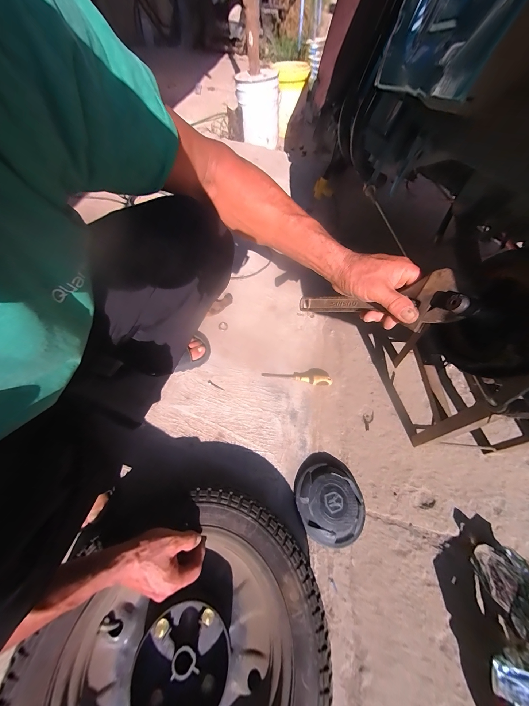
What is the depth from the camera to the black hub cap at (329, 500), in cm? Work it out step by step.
Edge pixels: (312, 453), (347, 546)
Physical span across the line of sight ≈ 23.0 cm
Span in pixels = √((347 − 312)² + (546 − 453)²) = 99 px
Focal length ≈ 230 px
Depth = focal length × physical span ÷ span in pixels = 230 × 23.0 ÷ 99 = 53.4 cm
